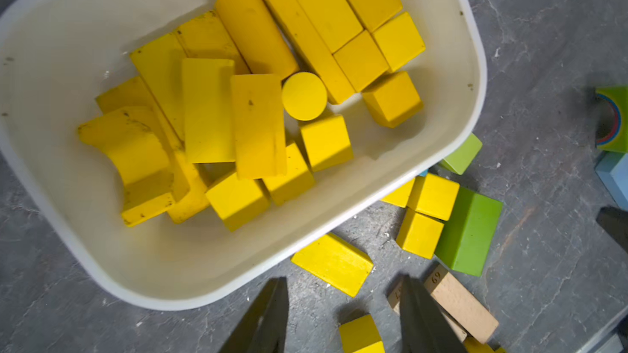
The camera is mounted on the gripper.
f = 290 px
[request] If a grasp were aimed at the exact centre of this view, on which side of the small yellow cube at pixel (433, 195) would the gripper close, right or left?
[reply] left
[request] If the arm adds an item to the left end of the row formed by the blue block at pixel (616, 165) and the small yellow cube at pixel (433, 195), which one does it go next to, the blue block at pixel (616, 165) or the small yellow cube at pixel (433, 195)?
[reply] the small yellow cube
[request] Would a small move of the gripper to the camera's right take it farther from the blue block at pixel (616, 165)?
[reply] no
